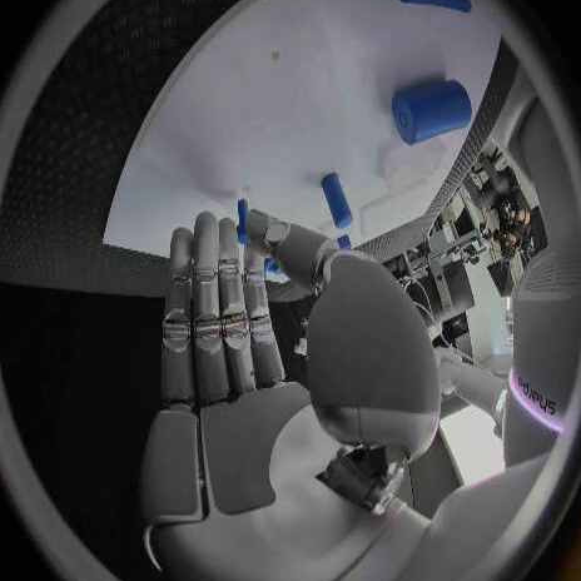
<question>Any small blue peg in view?</question>
<answer>yep</answer>
